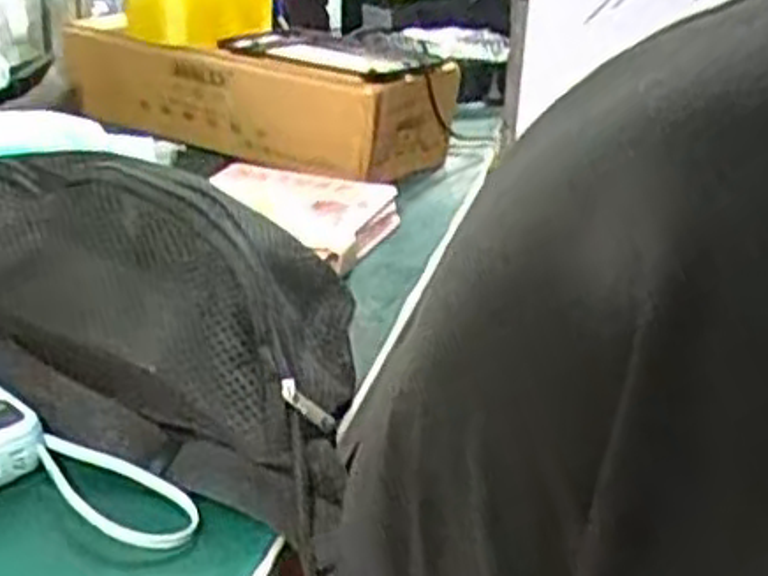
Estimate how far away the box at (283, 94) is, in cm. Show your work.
Edges: (66, 69), (451, 124)
Physical size ≈ 30.2 cm
Size in pixels = √((451 - 66)² + (124 - 69)²) = 389 px
Focal length ≈ 1070 px
Depth = focal length × physical size / size in pixels = 1070 × 30.2 / 389 = 83.1 cm
